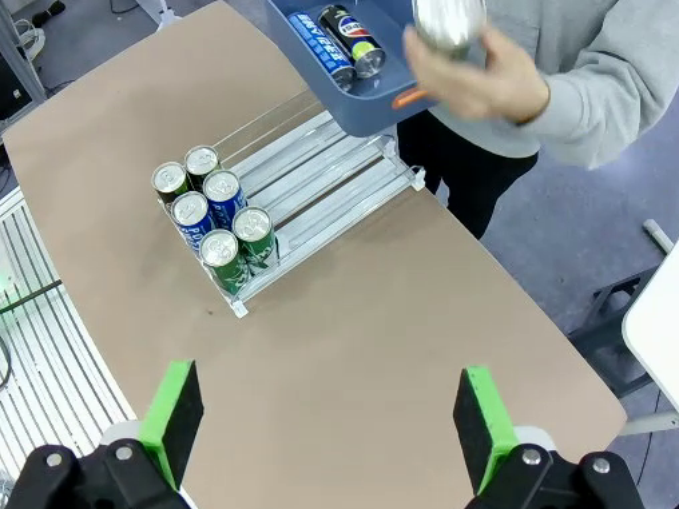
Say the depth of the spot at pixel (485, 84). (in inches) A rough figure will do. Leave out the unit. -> 16
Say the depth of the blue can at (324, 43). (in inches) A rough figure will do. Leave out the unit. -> 24
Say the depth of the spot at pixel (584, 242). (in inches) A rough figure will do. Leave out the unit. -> 70
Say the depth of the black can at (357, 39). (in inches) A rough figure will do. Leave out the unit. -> 24
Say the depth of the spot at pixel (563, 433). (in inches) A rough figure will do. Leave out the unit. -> 26
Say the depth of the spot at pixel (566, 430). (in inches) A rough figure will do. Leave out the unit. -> 26
